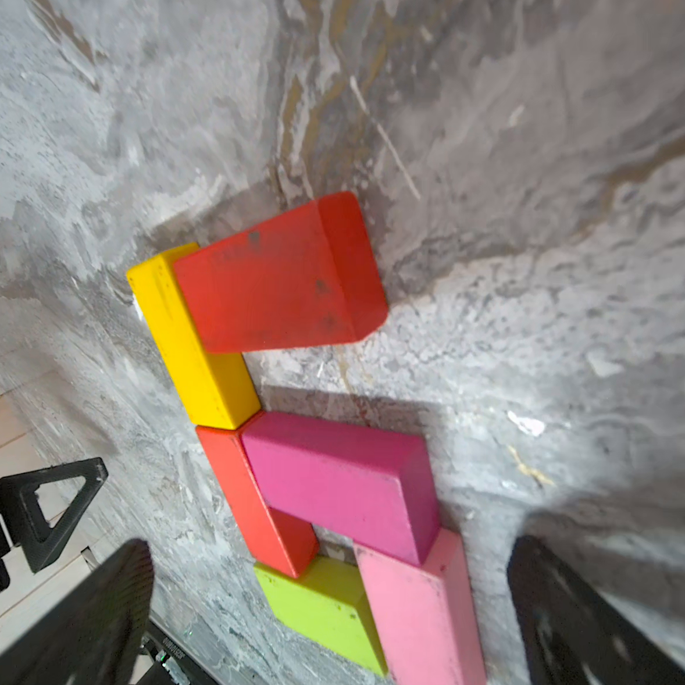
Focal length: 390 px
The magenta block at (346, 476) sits 0.8 inches from the gripper's fingertips.
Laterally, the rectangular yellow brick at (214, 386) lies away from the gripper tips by 1.6 inches to the left.
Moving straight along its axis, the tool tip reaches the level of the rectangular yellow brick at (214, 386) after 1.9 inches.
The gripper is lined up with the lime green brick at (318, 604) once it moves 0.3 inches to the left and 2.5 inches down.
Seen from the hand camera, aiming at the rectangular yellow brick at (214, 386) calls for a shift up.
